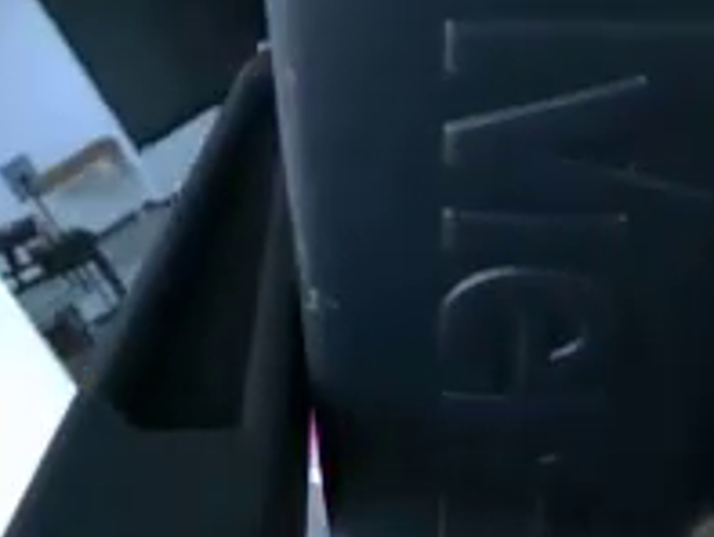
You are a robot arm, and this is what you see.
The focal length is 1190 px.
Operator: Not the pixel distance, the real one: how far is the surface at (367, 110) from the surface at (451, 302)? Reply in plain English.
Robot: Approximately 1.7 centimetres.
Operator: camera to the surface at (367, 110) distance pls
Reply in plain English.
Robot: It's roughly 6.3 centimetres from the lens.
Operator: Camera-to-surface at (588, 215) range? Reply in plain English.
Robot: 6.8 centimetres.
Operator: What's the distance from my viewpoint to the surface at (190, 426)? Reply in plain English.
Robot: Depth: 8.3 centimetres.
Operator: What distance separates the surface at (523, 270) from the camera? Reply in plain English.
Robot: I'd estimate 7.2 centimetres.
